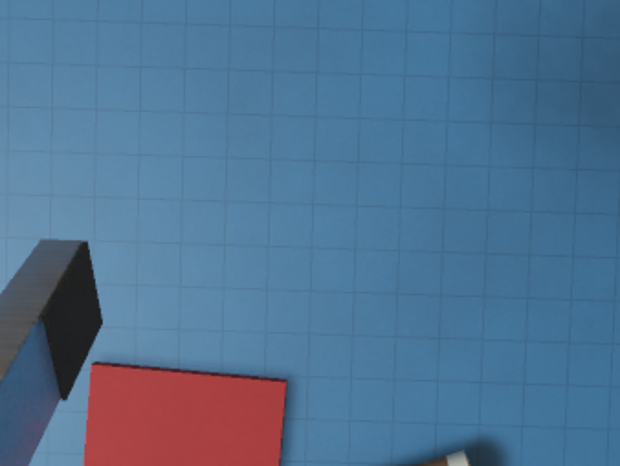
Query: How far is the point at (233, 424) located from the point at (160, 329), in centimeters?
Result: about 3.5 centimeters
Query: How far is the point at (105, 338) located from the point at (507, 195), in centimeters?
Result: about 12.4 centimeters
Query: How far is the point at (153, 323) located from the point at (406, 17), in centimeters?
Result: about 11.5 centimeters
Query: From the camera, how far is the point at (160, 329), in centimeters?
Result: about 24.8 centimeters
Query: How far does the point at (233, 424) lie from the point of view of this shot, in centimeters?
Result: about 24.6 centimeters
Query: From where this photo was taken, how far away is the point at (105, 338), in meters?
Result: about 0.249 meters
